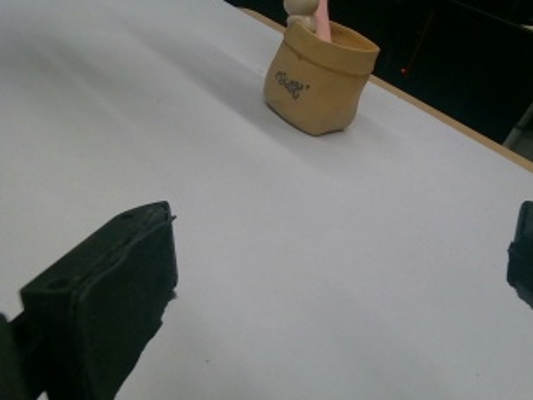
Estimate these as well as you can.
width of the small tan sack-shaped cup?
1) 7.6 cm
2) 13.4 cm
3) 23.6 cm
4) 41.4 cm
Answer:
1
